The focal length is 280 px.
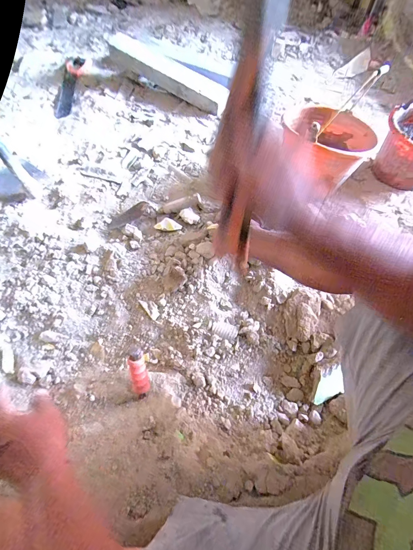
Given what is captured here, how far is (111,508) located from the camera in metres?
0.441

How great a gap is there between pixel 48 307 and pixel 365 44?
2003 mm

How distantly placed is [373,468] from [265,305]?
1.601 ft

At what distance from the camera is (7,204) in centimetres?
94.7

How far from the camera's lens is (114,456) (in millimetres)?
492

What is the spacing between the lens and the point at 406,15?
4.837ft

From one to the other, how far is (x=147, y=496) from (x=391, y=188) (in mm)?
1191

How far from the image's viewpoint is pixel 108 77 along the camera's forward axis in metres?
1.388

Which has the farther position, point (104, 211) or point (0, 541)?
point (104, 211)

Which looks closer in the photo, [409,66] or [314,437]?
[314,437]

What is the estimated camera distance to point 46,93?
1326 mm

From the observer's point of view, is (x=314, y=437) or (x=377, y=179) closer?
(x=314, y=437)

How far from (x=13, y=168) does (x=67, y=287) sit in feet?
1.459

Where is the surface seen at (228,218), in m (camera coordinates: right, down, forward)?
(0.022, -0.056, 0.283)

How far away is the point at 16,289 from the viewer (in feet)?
2.527

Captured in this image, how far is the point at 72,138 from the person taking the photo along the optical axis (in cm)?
116.6

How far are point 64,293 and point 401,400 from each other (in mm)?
770

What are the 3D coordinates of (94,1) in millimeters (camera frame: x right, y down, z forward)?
(-725, -1766, 1822)

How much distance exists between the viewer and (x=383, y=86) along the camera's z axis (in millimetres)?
1393

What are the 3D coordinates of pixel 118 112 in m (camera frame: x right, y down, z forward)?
(-0.385, -0.709, 1.229)

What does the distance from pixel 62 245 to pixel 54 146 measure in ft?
1.775

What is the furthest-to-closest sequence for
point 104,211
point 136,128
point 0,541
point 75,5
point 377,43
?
point 75,5
point 377,43
point 136,128
point 104,211
point 0,541

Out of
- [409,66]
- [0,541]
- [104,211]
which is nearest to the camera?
[0,541]
